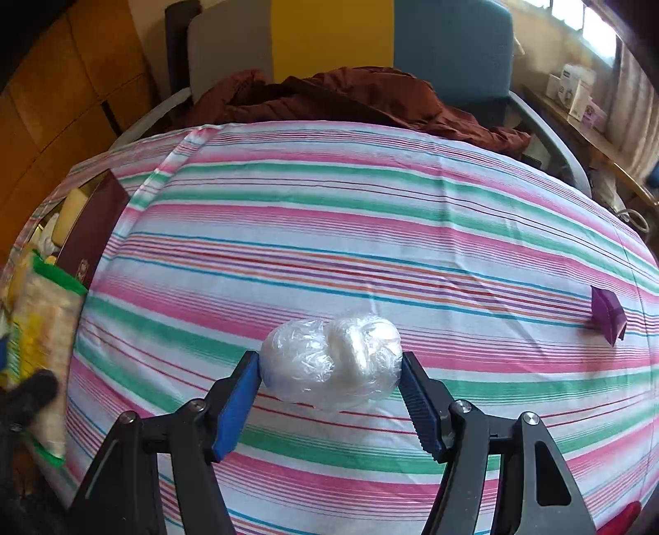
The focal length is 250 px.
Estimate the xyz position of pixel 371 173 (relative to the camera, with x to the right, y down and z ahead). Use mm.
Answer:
(40, -106, 215)

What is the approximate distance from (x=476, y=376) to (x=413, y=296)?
6.6cm

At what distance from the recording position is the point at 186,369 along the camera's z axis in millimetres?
137

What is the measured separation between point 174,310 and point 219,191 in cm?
12.3

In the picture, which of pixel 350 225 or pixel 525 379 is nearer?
pixel 525 379

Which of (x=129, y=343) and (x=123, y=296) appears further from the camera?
(x=123, y=296)

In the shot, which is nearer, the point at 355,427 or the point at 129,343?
the point at 355,427

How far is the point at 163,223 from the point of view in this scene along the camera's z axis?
201 mm

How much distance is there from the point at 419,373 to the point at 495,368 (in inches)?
3.01

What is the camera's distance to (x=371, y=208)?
19.4cm

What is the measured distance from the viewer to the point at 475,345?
0.137m

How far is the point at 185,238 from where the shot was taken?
7.43 inches

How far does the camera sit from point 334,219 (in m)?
0.190

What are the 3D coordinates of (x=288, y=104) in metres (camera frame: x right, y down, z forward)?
(-0.067, -0.306, 0.338)

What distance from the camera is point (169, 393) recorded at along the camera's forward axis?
128mm

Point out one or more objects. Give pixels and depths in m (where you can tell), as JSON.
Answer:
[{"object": "small purple packet", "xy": [610, 315]}, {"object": "brown jacket", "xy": [349, 98], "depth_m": 0.302}, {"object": "striped cloth", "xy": [349, 230], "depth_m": 0.184}]

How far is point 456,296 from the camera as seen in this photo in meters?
0.154

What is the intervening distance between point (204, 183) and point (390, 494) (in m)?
0.300
